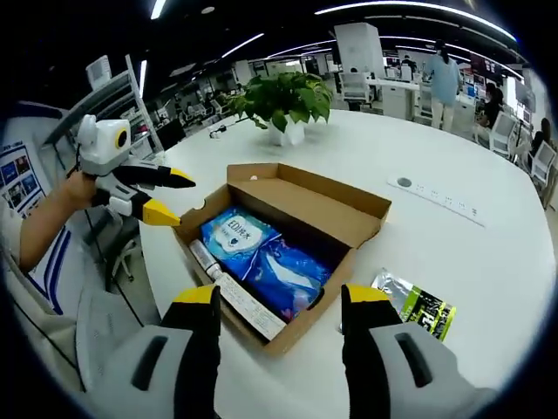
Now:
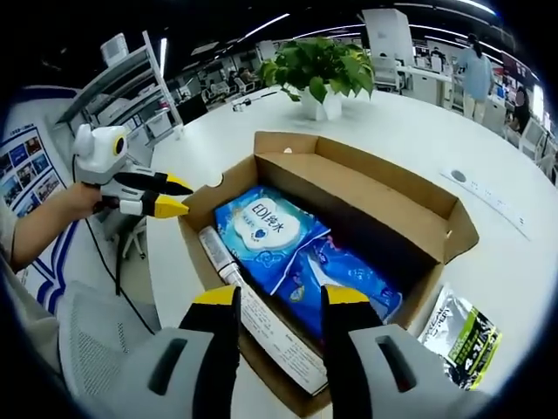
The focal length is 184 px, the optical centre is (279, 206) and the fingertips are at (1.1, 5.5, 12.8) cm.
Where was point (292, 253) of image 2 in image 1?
[255, 252]
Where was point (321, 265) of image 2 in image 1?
[275, 258]
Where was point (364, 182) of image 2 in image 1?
[315, 197]
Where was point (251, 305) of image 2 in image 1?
[229, 285]
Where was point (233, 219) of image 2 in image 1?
[214, 233]
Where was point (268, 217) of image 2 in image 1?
[239, 230]
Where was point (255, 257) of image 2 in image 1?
[231, 257]
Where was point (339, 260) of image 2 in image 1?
[290, 255]
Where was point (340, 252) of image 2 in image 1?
[290, 249]
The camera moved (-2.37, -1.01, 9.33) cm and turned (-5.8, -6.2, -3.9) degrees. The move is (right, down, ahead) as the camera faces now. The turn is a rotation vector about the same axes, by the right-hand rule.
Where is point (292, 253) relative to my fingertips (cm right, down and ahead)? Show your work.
In image 1: (255, 252)
Lens distortion: small
Corrected for the turn = (255, 252) rotated by (5.8, 6.2, 3.9) degrees = (273, 231)
Parallax in y = 231 - 253 = -22 px
Pixels from centre = 231 - 206 = 25 px
Depth = (focal length * move down - pixels from centre * move ahead) / parallax = (184 * (-1.01) - 25 * 9.33) / (-22) = (-185.84 - 233.25) / (-22) = -419.09 / (-22) = 19.0 cm
Right of the camera: about 1.3 cm
Down from the camera: about 5.0 cm
Offset = (right, down, depth) - fingertips = (1.3, 5.0, 19.0) - (1.1, 5.5, 12.8) = (0.2, -0.5, 6.2) cm
Would closing now pinch that exact spot? no
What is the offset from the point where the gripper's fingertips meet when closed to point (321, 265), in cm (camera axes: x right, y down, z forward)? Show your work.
In image 1: (275, 258)
Lens distortion: too large to triangulate
Estimated depth: about 17.8 cm
Right of the camera: about 4.2 cm
Down from the camera: about 6.1 cm
Offset = (right, down, depth) - fingertips = (4.2, 6.1, 17.8) - (1.1, 5.5, 12.8) = (3.1, 0.6, 5.0) cm
Would closing now pinch that exact spot? no
